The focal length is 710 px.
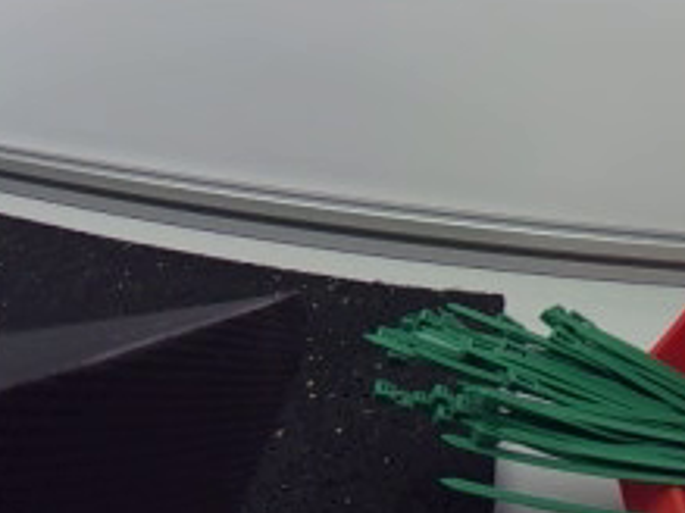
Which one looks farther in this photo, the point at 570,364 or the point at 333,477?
the point at 333,477

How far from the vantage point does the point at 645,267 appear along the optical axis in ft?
1.887

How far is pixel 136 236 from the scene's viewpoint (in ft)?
2.073

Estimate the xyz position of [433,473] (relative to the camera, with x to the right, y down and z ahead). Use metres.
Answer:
(0.040, 0.108, 0.338)

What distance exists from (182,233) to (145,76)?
0.518 feet

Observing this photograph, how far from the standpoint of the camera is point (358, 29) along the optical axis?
59.7 cm

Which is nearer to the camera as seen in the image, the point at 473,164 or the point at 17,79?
the point at 473,164

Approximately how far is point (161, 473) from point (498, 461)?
11.95 inches

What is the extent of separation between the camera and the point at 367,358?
1.445 ft

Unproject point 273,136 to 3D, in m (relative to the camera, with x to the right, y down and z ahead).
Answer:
(-0.065, -0.109, 0.655)

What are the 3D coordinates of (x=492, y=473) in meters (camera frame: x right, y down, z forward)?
(0.069, 0.109, 0.337)

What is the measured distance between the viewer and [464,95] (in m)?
0.597

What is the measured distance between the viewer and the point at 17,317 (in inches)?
17.85

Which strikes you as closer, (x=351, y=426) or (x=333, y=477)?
(x=333, y=477)

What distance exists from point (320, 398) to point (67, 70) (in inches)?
18.82

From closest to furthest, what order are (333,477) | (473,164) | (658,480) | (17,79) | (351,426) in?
(658,480), (333,477), (351,426), (473,164), (17,79)

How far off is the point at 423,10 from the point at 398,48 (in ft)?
0.129

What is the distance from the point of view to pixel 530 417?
0.825 ft

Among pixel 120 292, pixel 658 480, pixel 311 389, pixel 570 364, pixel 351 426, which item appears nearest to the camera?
pixel 658 480

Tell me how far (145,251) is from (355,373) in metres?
0.231

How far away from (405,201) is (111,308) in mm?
290

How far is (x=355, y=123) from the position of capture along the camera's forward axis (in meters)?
0.631

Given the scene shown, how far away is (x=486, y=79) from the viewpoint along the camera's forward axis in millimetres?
587
